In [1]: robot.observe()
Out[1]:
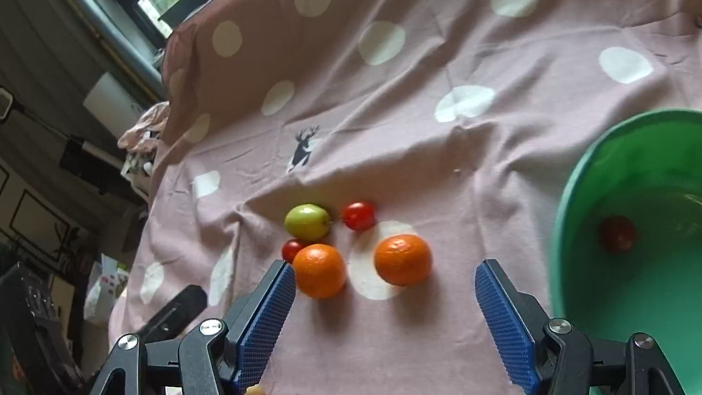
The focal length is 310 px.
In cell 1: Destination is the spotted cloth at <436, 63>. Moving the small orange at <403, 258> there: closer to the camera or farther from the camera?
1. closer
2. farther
2.

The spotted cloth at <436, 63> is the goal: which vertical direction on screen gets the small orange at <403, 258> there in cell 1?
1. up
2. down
1.

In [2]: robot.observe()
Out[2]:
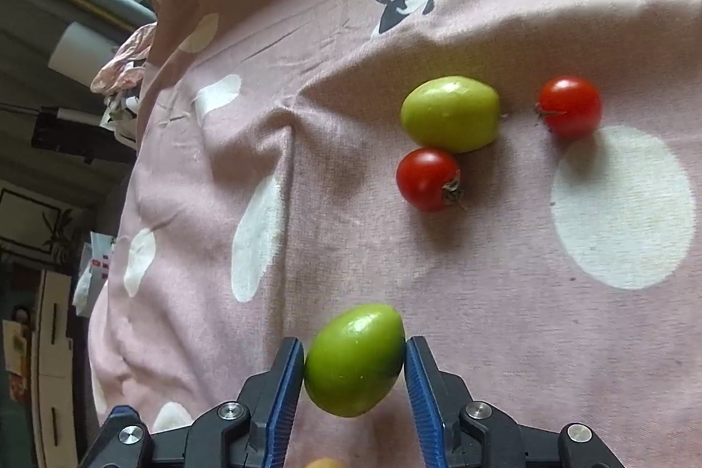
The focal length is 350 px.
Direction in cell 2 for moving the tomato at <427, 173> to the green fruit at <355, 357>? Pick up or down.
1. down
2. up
1.

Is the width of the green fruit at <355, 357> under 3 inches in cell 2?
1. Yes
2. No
1.

